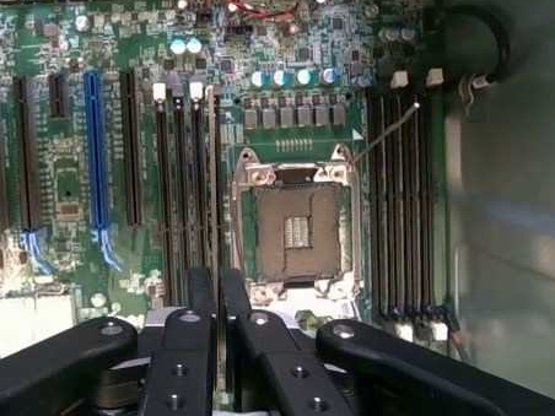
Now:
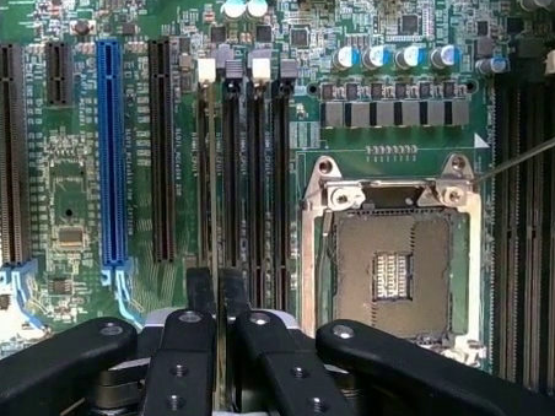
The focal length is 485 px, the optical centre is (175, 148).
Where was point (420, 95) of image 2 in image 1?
[313, 103]
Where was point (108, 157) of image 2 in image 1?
[94, 153]
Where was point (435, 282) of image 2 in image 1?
[328, 235]
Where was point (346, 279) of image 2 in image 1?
[265, 235]
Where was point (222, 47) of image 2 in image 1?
[172, 74]
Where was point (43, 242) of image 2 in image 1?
[50, 214]
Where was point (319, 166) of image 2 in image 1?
[243, 155]
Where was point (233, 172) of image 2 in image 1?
[182, 161]
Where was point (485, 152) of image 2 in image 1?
[361, 143]
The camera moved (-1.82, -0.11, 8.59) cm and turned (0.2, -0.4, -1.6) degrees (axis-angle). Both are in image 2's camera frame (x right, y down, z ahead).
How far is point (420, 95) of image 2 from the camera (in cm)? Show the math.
Match in image 1: (313, 103)
Lens distortion: small
Corrected for the turn = (313, 103) rotated by (-0.2, 0.4, 1.6) degrees = (318, 109)
Parallax in x = 318 - 420 = -102 px
Pixels from centre = 318 - 175 = 143 px
Depth = (focal length · move right - pixels from centre · move ahead) / parallax = (485 · (-1.82) - 143 · 8.59) / (-102) = (-882.7 - 1228.37) / (-102) = -2111.07 / (-102) = 20.7 cm
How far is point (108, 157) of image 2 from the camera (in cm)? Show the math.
Match in image 1: (94, 153)
Lens distortion: small
Corrected for the turn = (94, 153) rotated by (-0.2, 0.4, 1.6) degrees = (97, 152)
Parallax in x = 97 - 108 = -11 px
Pixels from centre = 97 - 175 = -78 px
Depth = (focal length · move right - pixels from centre · move ahead) / parallax = (485 · (-1.82) - (-78) · 8.59) / (-11) = (-882.7 - (-670.02)) / (-11) = -212.68 / (-11) = 19.3 cm
